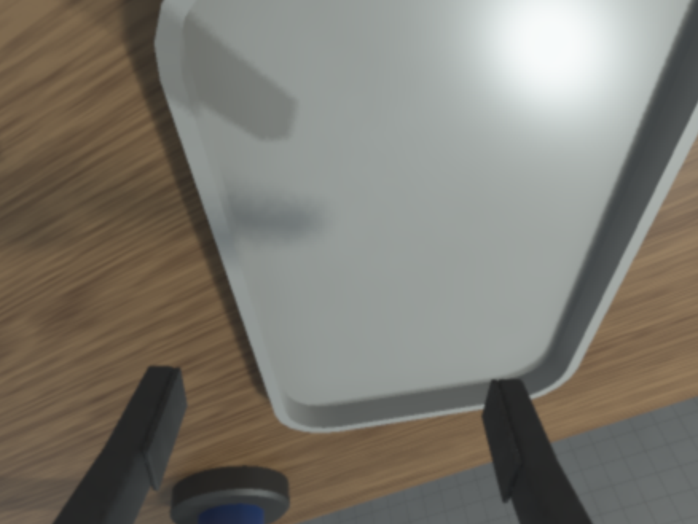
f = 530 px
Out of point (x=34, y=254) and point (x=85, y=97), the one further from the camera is point (x=34, y=254).
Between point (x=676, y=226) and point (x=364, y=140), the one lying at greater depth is point (x=676, y=226).
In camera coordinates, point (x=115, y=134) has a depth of 18 centimeters.
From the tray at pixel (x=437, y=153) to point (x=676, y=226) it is 14 centimeters.
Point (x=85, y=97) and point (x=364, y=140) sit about 9 centimeters from each other.
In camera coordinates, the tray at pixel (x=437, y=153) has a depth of 20 centimeters.
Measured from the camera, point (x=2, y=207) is 19 centimeters away.
